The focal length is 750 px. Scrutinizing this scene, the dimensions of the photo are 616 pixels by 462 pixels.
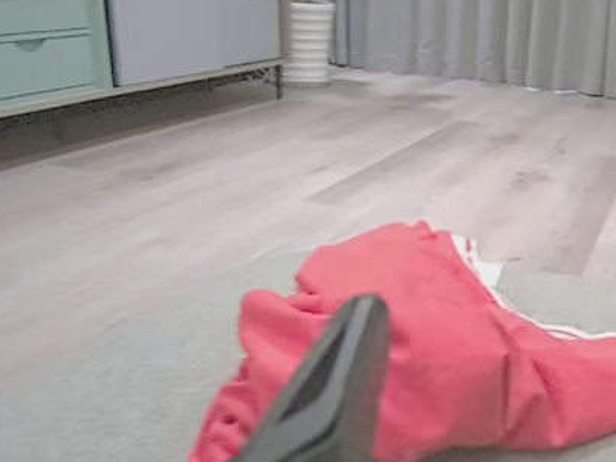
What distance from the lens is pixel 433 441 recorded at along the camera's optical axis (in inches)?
10.24

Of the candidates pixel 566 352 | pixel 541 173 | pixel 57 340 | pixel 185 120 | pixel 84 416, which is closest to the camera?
pixel 566 352

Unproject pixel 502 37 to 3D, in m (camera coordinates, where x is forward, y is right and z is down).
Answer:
(3.726, 0.963, -0.991)

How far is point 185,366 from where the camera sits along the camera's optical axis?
1.346ft

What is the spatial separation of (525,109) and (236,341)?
2.901 metres

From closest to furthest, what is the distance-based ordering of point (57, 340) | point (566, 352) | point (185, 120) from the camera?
point (566, 352) → point (57, 340) → point (185, 120)

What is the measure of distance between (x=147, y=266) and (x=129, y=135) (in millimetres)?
1113

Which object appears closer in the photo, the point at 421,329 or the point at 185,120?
the point at 421,329

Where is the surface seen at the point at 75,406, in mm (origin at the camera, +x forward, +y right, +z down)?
(384, -103, 81)

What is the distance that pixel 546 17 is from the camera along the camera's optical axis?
3596mm

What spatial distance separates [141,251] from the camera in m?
1.639

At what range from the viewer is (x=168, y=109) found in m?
2.963

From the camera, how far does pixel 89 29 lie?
2327 mm

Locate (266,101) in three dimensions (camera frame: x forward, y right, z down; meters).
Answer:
(3.119, -0.146, -0.506)

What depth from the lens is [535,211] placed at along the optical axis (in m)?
1.834

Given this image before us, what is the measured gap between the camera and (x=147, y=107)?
3006mm

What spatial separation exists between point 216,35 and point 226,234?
50.49 inches

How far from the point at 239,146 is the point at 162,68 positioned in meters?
0.367

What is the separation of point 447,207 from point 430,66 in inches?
89.11

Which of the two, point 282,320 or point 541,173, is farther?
point 541,173

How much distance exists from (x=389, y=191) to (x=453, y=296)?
5.348 ft

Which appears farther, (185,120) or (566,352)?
(185,120)

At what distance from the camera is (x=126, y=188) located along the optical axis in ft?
6.713
